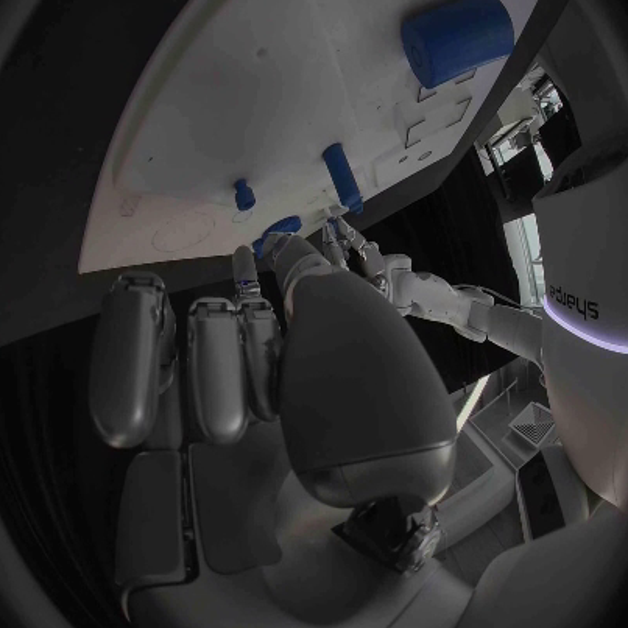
* **the spot at pixel (337, 78) or the spot at pixel (429, 220) nearer camera:** the spot at pixel (337, 78)
* **the spot at pixel (217, 218) or the spot at pixel (214, 125) nearer camera:** the spot at pixel (214, 125)
* **the spot at pixel (348, 74) or the spot at pixel (323, 63) nearer camera:** the spot at pixel (323, 63)
* **the spot at pixel (245, 125) camera depth:** 3.2 in
